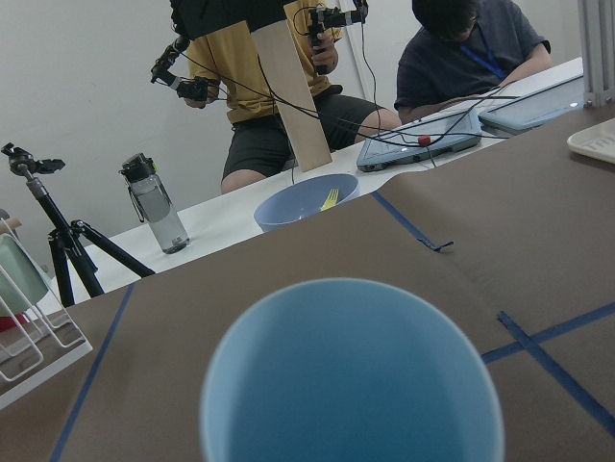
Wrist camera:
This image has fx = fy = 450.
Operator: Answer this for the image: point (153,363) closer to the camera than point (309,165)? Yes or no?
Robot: Yes
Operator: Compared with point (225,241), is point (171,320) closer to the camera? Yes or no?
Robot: Yes
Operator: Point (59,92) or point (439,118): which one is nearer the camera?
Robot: Point (439,118)
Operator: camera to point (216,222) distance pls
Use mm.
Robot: 1072 millimetres
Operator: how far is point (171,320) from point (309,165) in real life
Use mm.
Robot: 823 millimetres
